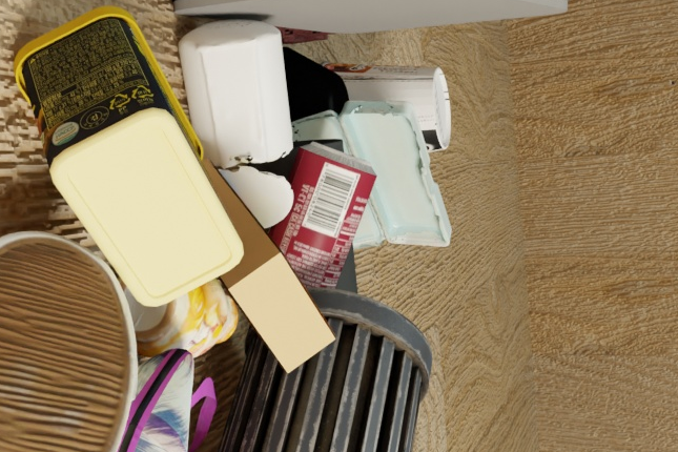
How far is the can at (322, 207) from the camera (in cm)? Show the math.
Edge pixels: (346, 154), (302, 284)
Actual size ~ 10.5 cm
Size in pixels = sqrt((346 - 302)**2 + (284 - 154)**2) = 137 px
Focal length ~ 960 px
Depth = focal length * actual size / size in pixels = 960 * 10.5 / 137 = 73.6 cm
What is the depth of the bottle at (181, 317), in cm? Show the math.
Edge pixels: (131, 316), (238, 316)
Actual size ~ 6.9 cm
Size in pixels = 238 - 131 = 107 px
Depth = focal length * actual size / size in pixels = 960 * 6.9 / 107 = 61.9 cm
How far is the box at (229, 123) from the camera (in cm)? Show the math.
Edge pixels: (239, 19), (264, 227)
Actual size ~ 15.5 cm
Size in pixels = sqrt((264 - 239)**2 + (227 - 19)**2) = 209 px
Depth = focal length * actual size / size in pixels = 960 * 15.5 / 209 = 71.2 cm
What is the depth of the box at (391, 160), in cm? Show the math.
Edge pixels: (348, 101), (400, 244)
Actual size ~ 14.3 cm
Size in pixels = sqrt((400 - 348)**2 + (244 - 101)**2) = 152 px
Depth = focal length * actual size / size in pixels = 960 * 14.3 / 152 = 90.3 cm
